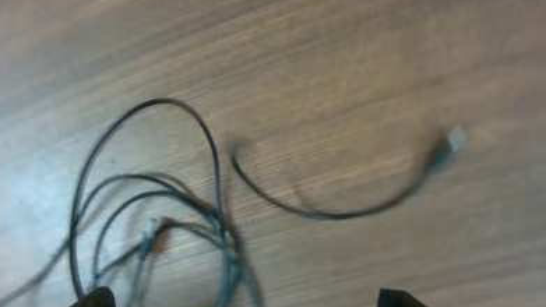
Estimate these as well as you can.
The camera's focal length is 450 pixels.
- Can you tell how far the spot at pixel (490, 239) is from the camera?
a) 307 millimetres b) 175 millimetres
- a
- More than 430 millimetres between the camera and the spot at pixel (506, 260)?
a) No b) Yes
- a
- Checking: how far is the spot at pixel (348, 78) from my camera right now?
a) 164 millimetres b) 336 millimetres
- b
